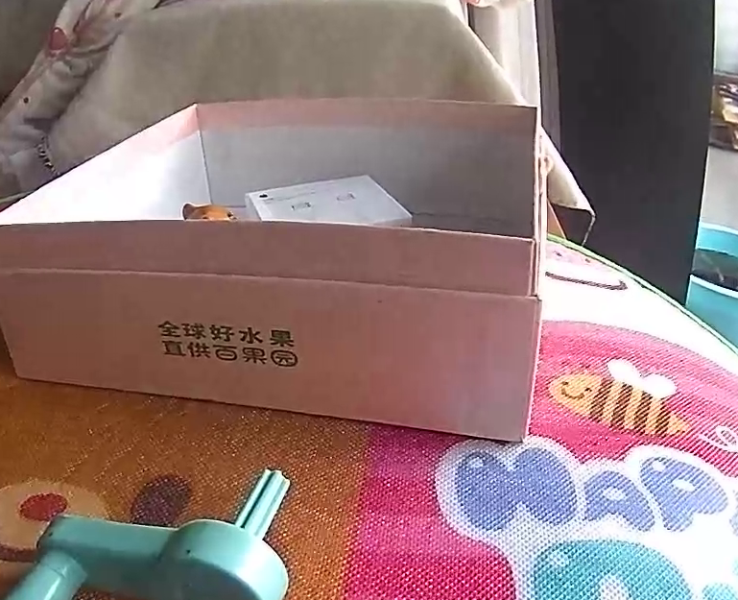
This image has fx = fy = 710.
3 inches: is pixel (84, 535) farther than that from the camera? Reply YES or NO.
YES.

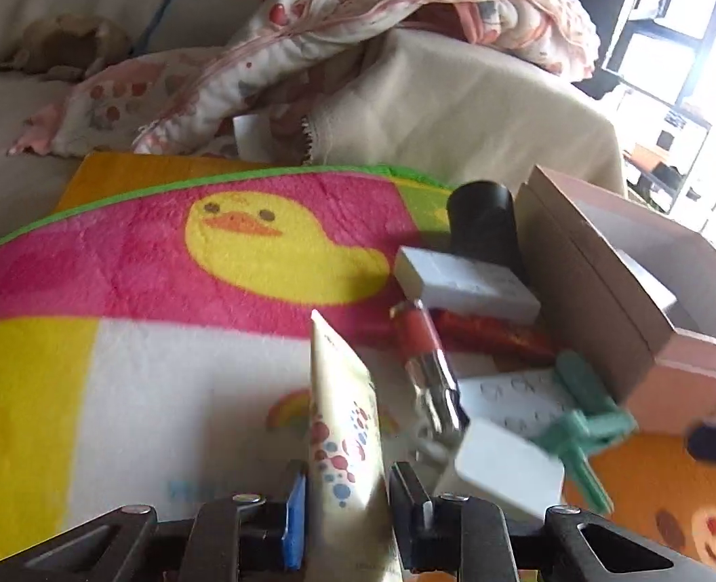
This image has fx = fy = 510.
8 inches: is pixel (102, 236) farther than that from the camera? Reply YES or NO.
YES.

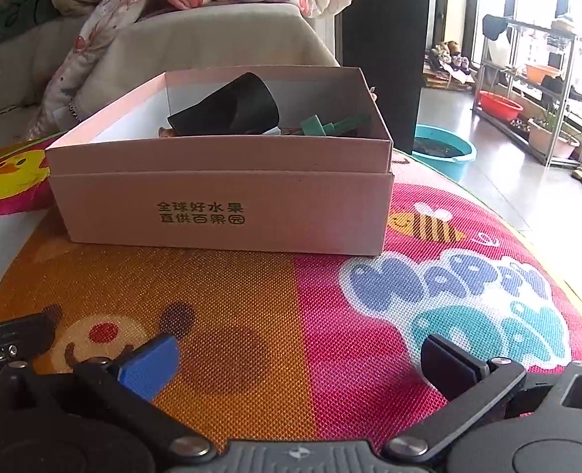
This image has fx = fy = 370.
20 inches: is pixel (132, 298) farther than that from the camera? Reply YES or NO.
NO.

